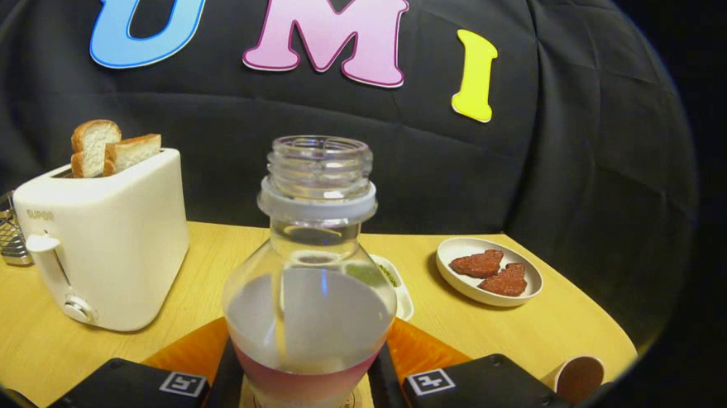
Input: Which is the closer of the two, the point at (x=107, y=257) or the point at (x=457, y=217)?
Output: the point at (x=107, y=257)
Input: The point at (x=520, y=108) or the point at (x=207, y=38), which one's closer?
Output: the point at (x=207, y=38)
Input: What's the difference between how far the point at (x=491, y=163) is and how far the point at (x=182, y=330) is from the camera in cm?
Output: 56.4 centimeters
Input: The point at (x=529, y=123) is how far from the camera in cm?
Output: 78.4 centimeters
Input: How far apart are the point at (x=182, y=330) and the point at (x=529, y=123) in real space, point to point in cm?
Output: 107.1 centimeters
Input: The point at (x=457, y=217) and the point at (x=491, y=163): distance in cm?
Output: 21.3 centimeters
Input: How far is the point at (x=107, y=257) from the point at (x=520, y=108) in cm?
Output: 103.1 centimeters
